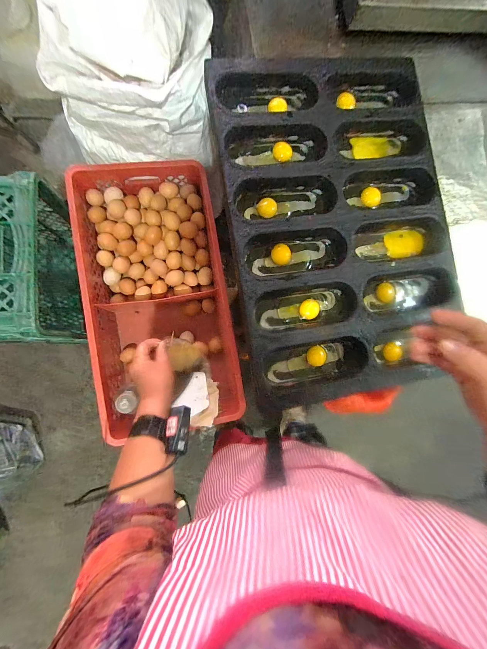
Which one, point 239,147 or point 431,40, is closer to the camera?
point 239,147

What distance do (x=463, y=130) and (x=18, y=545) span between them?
74.70 inches

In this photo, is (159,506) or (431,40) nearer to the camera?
(159,506)

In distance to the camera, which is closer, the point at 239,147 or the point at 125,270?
the point at 239,147

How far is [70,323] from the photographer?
2.629 ft

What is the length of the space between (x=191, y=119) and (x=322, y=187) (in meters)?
0.321

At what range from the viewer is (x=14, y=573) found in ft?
3.348

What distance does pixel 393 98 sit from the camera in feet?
1.676

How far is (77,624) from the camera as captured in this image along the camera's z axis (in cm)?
20.4

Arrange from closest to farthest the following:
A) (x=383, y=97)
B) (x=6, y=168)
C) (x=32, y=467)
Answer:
(x=383, y=97) < (x=32, y=467) < (x=6, y=168)

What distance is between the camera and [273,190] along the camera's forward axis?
46.7 centimetres

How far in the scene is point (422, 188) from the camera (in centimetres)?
50.1

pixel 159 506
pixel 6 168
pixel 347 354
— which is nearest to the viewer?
pixel 159 506

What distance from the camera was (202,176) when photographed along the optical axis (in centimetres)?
65.1

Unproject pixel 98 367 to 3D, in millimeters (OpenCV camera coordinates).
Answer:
(-329, 97, 597)

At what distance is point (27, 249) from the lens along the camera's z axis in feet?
1.609

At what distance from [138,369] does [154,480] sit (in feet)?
0.607

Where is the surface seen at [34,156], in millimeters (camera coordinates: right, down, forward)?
(-925, -744, 1159)

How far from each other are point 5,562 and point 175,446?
124.2 centimetres

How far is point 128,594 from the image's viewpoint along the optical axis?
0.210 metres

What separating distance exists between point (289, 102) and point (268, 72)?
0.060 m

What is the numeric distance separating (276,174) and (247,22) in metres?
0.389

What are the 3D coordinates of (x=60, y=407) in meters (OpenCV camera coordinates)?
(-0.750, 0.341, 1.077)
